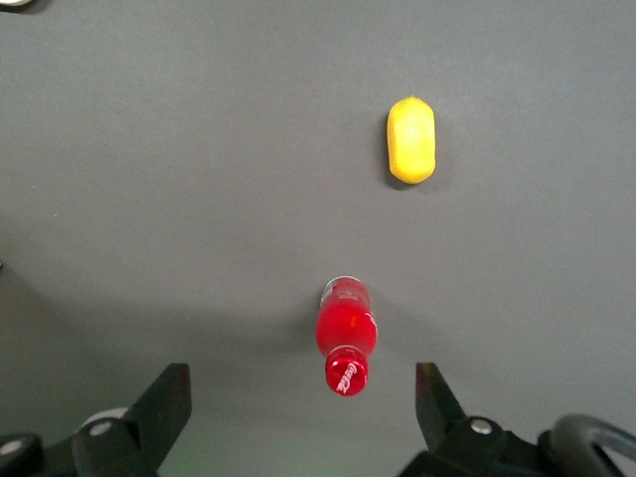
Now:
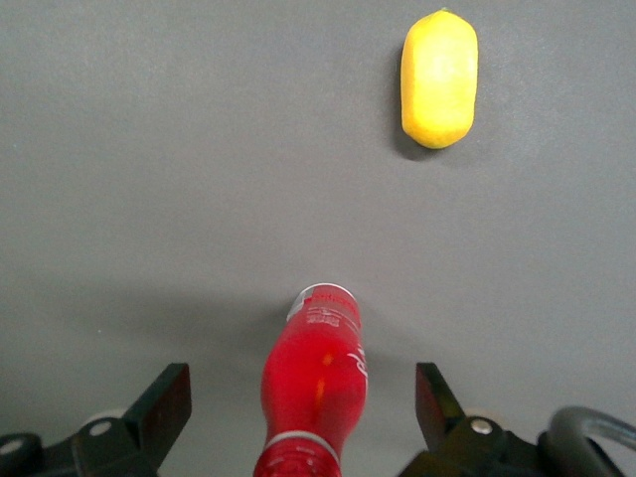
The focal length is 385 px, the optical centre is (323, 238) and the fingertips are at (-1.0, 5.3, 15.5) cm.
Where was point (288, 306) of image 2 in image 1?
[319, 294]
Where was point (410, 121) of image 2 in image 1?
[395, 168]
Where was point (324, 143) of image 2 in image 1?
[338, 181]
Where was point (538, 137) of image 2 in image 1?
[481, 171]
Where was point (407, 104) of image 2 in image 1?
[392, 157]
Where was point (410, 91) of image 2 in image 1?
[394, 150]
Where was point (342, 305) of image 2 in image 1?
[357, 290]
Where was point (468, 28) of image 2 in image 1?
[428, 109]
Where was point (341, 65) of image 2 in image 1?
[346, 128]
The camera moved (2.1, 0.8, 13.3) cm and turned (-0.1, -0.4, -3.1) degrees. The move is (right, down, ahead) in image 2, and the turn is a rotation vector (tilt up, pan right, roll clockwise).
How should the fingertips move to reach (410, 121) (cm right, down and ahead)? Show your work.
In image 1: (395, 168)
Lens distortion: small
With the camera's turn undone = (395, 168) rotated by (0.1, 0.4, 3.1) degrees = (402, 171)
Shift in y = 171 - 121 = 50 px
Pixels from centre = 171 - 238 = -67 px
Depth = (focal length × move down - pixels from centre × move ahead) / shift = (385 × 0.8 - (-67) × 13.3) / 50 = (308 - (-891.1)) / 50 = 1199.1 / 50 = 24.0 cm
Right of the camera = (x - centre x) × depth / focal length = (410 - 323) × 24.0 / 385 = 5.4 cm
Down from the camera = (y - centre y) × depth / focal length = (121 - 238) × 24.0 / 385 = -7.3 cm
From the fingertips = (right, down, depth) - fingertips = (5.4, -7.3, 24.0) - (-1.0, 5.3, 15.5) = (6.4, -12.6, 8.5) cm
Between the fingers? no
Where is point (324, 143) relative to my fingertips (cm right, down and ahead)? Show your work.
In image 1: (338, 181)
Lens distortion: small
With the camera's turn undone = (338, 181) rotated by (0.1, 0.4, 3.1) degrees = (344, 181)
Shift in y = 181 - 143 = 38 px
Pixels from centre = 181 - 238 = -57 px
Depth = (focal length × move down - pixels from centre × move ahead) / shift = (385 × 0.8 - (-57) × 13.3) / 38 = (308 - (-758.1)) / 38 = 1066.1 / 38 = 28.1 cm
Right of the camera = (x - centre x) × depth / focal length = (324 - 323) × 28.1 / 385 = 0.1 cm
Down from the camera = (y - centre y) × depth / focal length = (143 - 238) × 28.1 / 385 = -6.9 cm
From the fingertips = (right, down, depth) - fingertips = (0.1, -6.9, 28.1) - (-1.0, 5.3, 15.5) = (1.1, -12.2, 12.6) cm
Between the fingers? no
